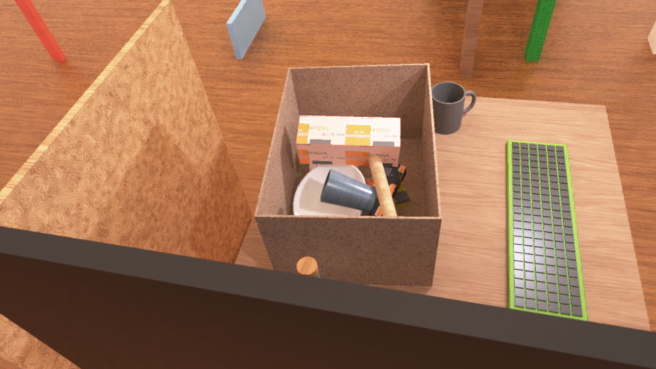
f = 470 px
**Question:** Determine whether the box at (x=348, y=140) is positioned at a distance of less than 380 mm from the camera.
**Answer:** No

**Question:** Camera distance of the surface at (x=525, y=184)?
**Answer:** 1006 mm

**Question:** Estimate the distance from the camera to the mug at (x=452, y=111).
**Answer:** 1093 mm

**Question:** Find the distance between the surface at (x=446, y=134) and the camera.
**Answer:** 1149 mm

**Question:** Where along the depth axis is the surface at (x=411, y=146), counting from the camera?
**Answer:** 1132 mm

